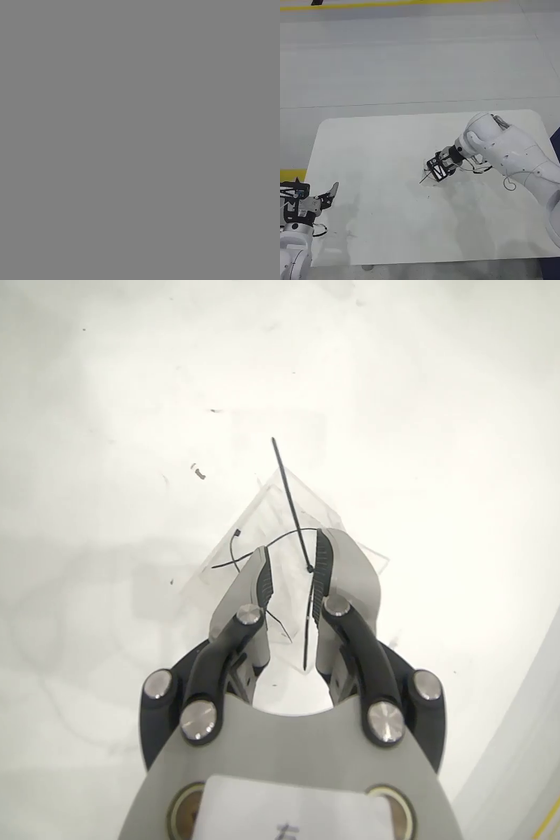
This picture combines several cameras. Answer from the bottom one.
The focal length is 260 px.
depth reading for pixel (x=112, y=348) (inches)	6
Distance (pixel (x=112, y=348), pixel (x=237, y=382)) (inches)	3
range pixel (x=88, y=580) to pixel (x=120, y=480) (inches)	3
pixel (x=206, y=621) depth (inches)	7
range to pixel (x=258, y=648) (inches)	3
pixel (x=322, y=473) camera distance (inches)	7
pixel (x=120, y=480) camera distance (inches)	6
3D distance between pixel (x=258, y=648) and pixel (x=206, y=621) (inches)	4
